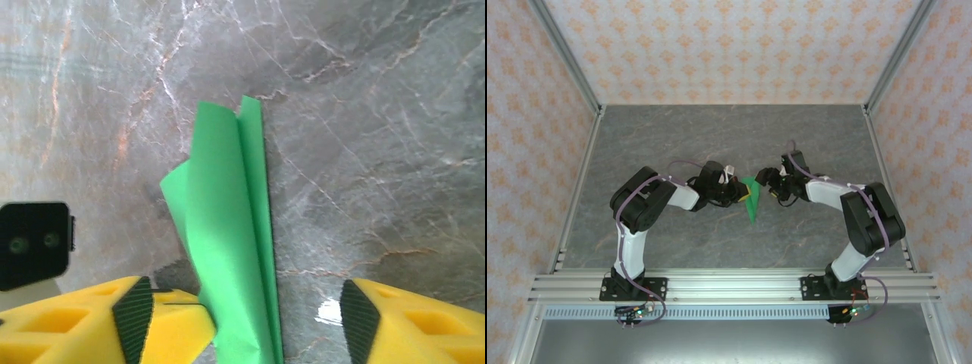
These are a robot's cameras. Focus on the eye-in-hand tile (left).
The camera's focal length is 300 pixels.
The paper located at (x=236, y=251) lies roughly 2.3 centimeters from the fingertips.
